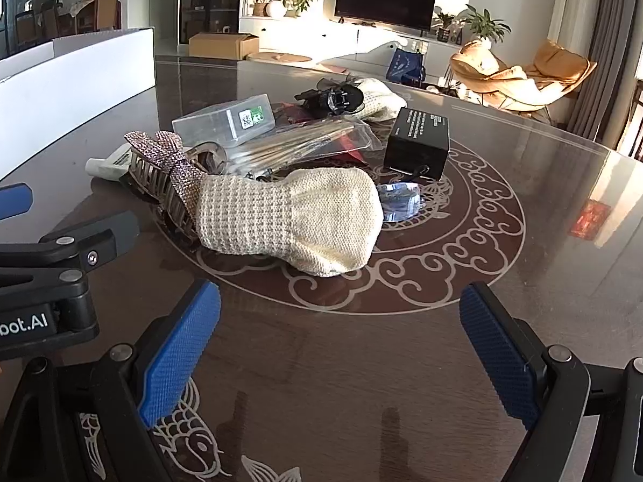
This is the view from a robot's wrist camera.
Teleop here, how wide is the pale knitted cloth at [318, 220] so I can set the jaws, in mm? about 47 millimetres
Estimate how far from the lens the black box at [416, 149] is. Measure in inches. about 11.7 inches
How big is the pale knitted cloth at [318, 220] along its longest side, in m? about 0.101 metres
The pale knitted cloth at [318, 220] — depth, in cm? about 17.2 centimetres
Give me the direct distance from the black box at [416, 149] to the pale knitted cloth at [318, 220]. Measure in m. about 0.161 metres
